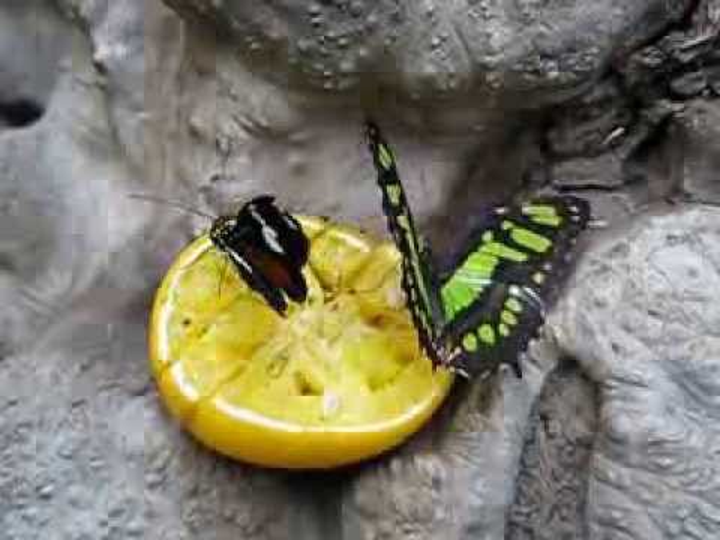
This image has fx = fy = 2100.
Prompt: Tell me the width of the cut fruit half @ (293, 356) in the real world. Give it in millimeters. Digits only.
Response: 75

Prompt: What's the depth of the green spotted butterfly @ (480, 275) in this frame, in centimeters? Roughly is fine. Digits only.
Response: 51

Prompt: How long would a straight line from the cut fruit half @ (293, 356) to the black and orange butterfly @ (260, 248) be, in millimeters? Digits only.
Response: 28

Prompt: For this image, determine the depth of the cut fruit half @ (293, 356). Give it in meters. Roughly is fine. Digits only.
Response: 0.52

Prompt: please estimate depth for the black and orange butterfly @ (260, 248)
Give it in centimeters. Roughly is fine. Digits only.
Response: 52

